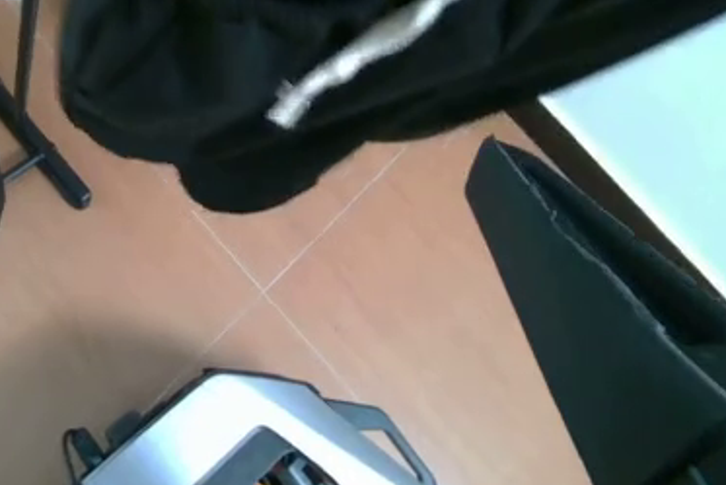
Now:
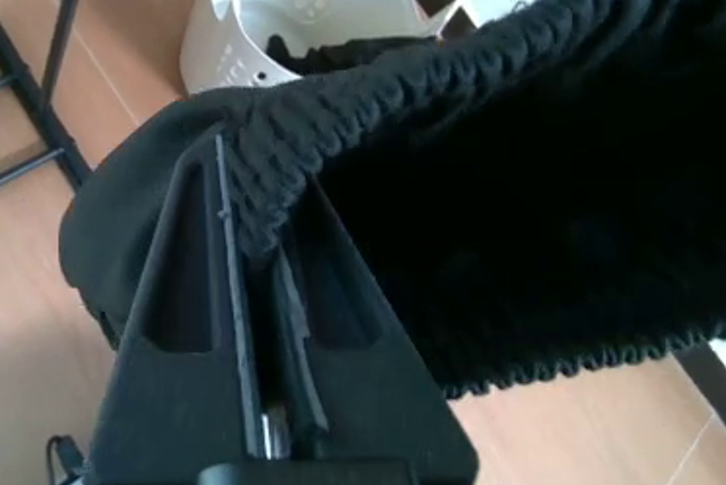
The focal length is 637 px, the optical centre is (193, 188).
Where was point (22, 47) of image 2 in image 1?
out of view
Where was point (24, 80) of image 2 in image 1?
out of view
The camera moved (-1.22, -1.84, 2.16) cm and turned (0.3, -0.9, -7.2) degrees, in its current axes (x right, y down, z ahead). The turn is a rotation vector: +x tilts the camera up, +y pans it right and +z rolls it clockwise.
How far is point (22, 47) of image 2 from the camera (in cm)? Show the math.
Same point in image 1: out of view, so can't triangulate
Depth by eye ≈ 120.6 cm
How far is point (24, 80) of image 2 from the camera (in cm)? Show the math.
Same point in image 1: out of view, so can't triangulate
Depth by eye ≈ 116.8 cm
